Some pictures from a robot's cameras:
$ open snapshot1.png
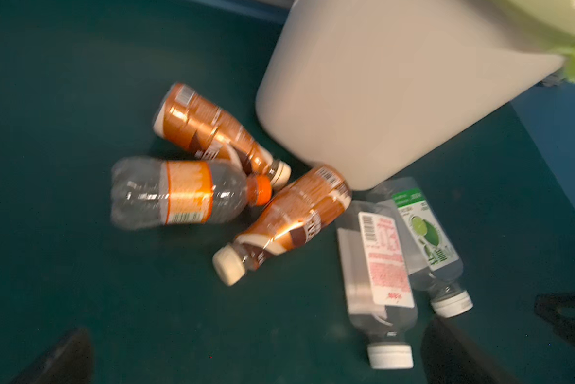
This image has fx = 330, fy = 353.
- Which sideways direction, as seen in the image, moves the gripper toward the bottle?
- Left.
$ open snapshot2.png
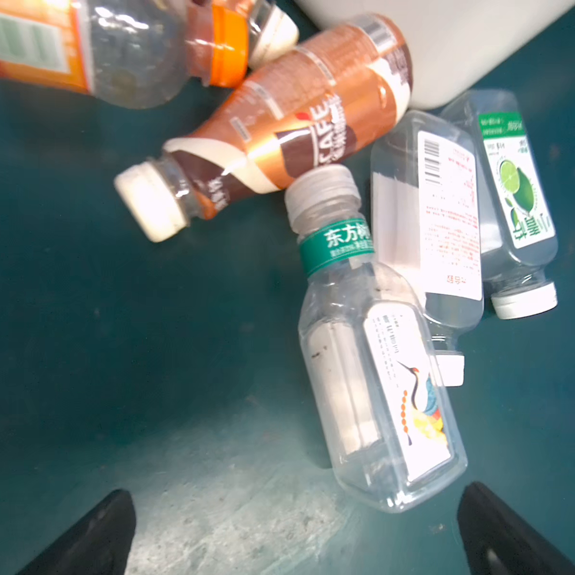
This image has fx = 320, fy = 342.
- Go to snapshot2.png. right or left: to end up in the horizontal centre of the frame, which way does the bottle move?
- Left.
